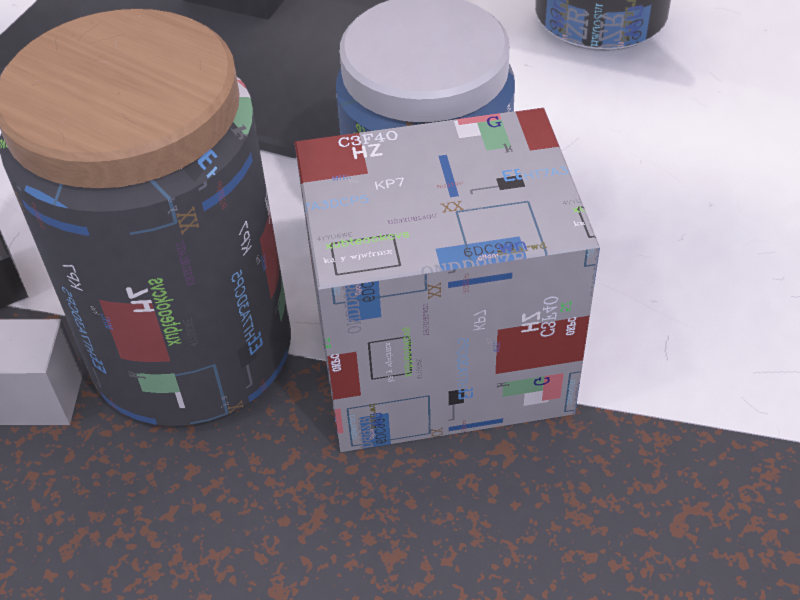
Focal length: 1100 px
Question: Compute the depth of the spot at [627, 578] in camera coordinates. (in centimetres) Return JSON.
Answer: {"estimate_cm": 39.7}

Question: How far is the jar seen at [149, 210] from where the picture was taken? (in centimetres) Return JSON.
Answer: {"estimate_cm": 35.1}

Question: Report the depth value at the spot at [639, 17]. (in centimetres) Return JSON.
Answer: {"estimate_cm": 58.1}

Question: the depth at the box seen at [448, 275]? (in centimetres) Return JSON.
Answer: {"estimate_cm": 36.7}

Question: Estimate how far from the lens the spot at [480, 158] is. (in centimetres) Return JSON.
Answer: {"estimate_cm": 39.9}

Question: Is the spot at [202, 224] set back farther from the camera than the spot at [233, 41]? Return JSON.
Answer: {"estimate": false}

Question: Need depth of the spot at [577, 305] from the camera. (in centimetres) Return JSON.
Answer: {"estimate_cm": 39.0}

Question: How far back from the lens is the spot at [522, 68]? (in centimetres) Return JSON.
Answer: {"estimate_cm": 59.1}

